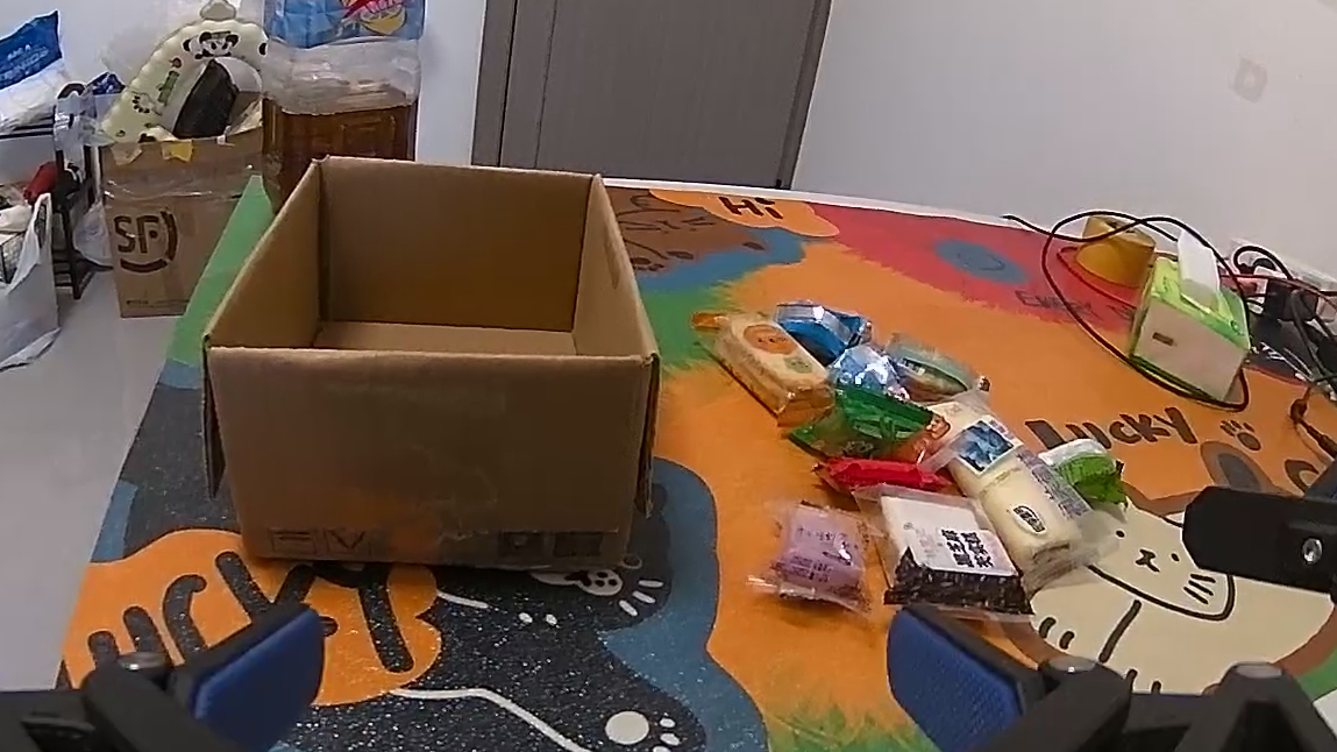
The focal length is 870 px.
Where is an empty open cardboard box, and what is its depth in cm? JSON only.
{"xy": [432, 396], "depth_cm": 27.8}
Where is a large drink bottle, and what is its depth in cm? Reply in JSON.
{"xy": [345, 12], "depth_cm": 50.7}
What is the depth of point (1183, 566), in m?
0.395
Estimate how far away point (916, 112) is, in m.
1.710
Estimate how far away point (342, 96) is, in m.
0.539
